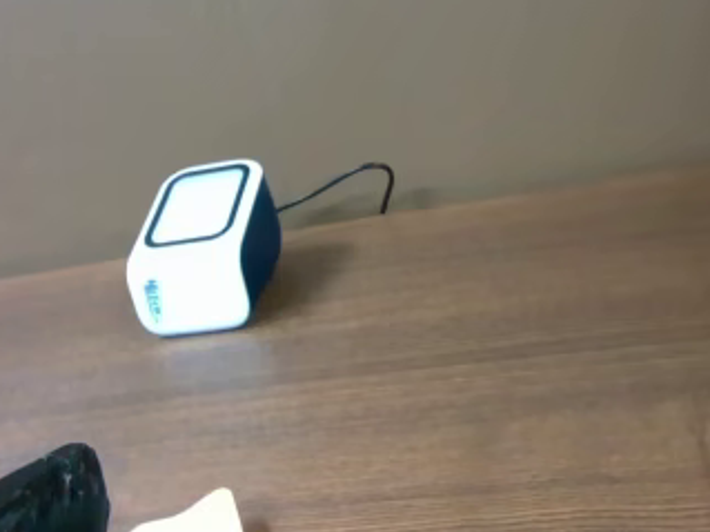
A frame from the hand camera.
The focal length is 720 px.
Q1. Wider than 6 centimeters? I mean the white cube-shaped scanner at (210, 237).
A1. yes

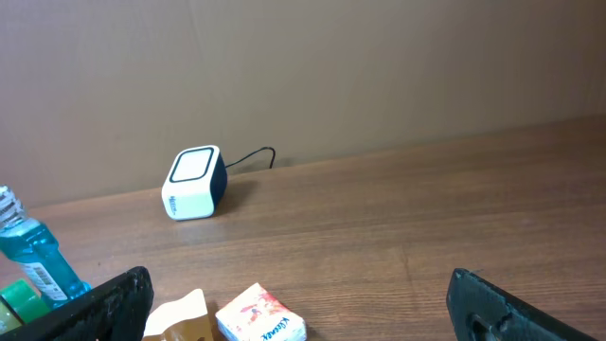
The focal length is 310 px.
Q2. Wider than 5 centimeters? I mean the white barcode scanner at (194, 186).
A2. yes

